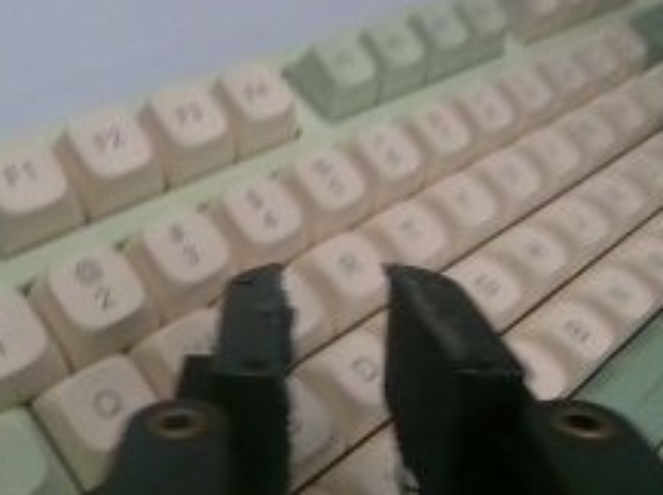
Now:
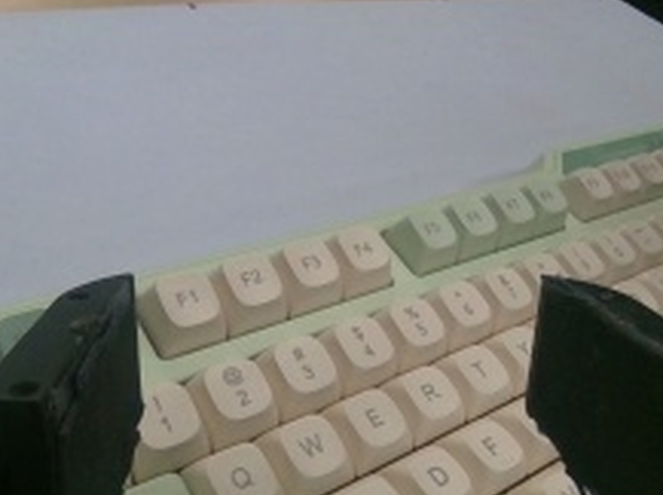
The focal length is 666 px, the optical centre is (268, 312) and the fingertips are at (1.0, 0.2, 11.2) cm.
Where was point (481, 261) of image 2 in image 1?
[407, 98]
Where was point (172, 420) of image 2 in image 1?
[6, 340]
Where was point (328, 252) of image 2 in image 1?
[211, 99]
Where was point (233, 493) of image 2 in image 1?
[98, 425]
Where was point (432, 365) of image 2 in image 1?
[351, 231]
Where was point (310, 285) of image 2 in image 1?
[189, 144]
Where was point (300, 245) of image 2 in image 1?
[174, 93]
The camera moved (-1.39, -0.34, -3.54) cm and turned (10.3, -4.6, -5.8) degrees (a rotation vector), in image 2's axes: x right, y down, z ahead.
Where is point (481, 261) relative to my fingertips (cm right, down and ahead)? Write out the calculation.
Same point in image 1: (407, 98)
Lens distortion: small
With the camera's turn undone = (407, 98) rotated by (-10.3, 4.6, 5.8) degrees = (472, 238)
Disparity in y = 238 - 261 = -23 px
Pixels from centre = 238 - 312 = -74 px
Depth = (focal length * move down - pixels from centre * move ahead) / disparity = (666 * (-0.34) - (-74) * (-3.54)) / (-23) = (-226.44 - 261.96) / (-23) = -488.4 / (-23) = 21.2 cm
Right of the camera = (x - centre x) * depth / focal length = (481 - 268) * 21.2 / 666 = 6.8 cm
Down from the camera = (y - centre y) * depth / focal length = (261 - 312) * 21.2 / 666 = -1.6 cm
Offset = (right, down, depth) - fingertips = (6.8, -1.6, 21.2) - (1.0, 0.2, 11.2) = (5.8, -1.8, 10.0) cm
Would closing now pinch that exact spot? no
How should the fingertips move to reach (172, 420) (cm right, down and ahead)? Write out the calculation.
Same point in image 1: (6, 340)
Lens distortion: small
With the camera's turn undone = (6, 340) rotated by (-10.3, 4.6, 5.8) degrees = (54, 435)
Disparity in x = 54 - 172 = -118 px
Pixels from centre = 54 - 268 = -214 px
Depth = (focal length * move right - pixels from centre * move ahead) / disparity = (666 * (-1.39) - (-214) * (-3.54)) / (-118) = (-925.74 - 757.56) / (-118) = -1683.3 / (-118) = 14.3 cm
Right of the camera = (x - centre x) * depth / focal length = (172 - 268) * 14.3 / 666 = -2.1 cm
Down from the camera = (y - centre y) * depth / focal length = (420 - 312) * 14.3 / 666 = 2.3 cm
Offset = (right, down, depth) - fingertips = (-2.1, 2.3, 14.3) - (1.0, 0.2, 11.2) = (-3.1, 2.1, 3.1) cm
Would closing now pinch that exact spot? no
